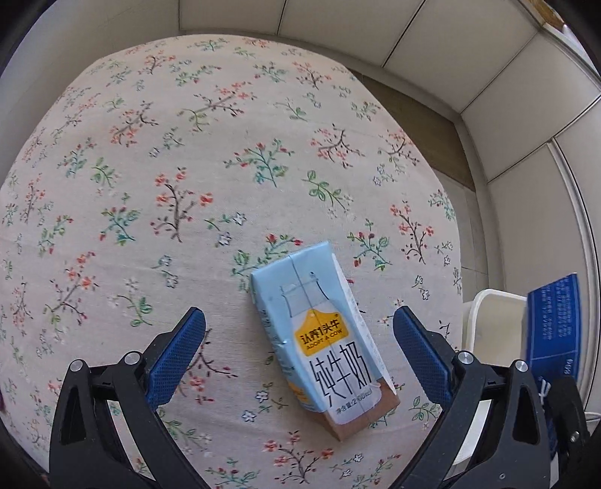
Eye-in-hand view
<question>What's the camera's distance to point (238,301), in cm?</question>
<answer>14.3 cm.</answer>
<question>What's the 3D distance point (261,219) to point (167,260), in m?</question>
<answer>0.073 m.</answer>
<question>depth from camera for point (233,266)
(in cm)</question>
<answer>14.9 cm.</answer>
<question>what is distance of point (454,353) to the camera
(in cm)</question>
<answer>6.7 cm.</answer>
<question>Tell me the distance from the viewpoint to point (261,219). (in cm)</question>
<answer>16.4 cm.</answer>
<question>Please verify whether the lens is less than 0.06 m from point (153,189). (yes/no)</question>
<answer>No.</answer>
